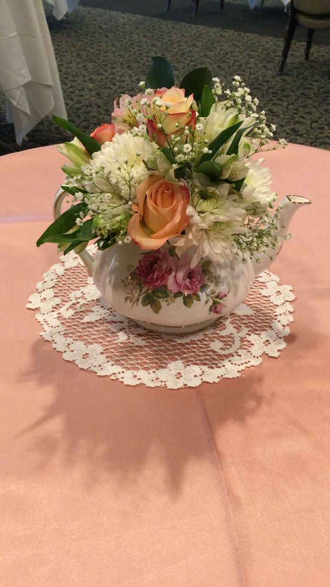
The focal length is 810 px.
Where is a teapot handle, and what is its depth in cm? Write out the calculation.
Position in the image: (56, 215)
Opposite edges: (56, 192), (91, 276)
Span in the image = √((91 − 56)² + (276 − 192)²) = 91 px
True span ≈ 8.9 cm
Distance from the camera = focal length × true span ÷ span in the image = 810 × 8.9 ÷ 91 = 79.2 cm
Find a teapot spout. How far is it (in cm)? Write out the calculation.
Position in the image: (282, 232)
Opposite edges: (255, 276), (297, 195)
Span in the image = √((297 − 255)² + (276 − 195)²) = 91 px
True span ≈ 9.0 cm
Distance from the camera = focal length × true span ÷ span in the image = 810 × 9.0 ÷ 91 = 80.1 cm
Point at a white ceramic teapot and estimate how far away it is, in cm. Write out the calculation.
Position in the image: (175, 280)
Opposite edges: (97, 287), (268, 266)
Span in the image = √((268 − 97)² + (287 − 266)²) = 172 px
True span ≈ 16.4 cm
Distance from the camera = focal length × true span ÷ span in the image = 810 × 16.4 ÷ 172 = 77.2 cm
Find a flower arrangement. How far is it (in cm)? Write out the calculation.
Position in the image: (172, 180)
Opposite edges: (65, 252), (257, 110)
Span in the image = √((257 − 65)² + (252 − 110)²) = 239 px
True span ≈ 20.7 cm
Distance from the camera = focal length × true span ÷ span in the image = 810 × 20.7 ÷ 239 = 70.2 cm
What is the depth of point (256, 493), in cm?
67.8
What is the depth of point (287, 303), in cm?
87.5
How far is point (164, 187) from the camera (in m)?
0.689
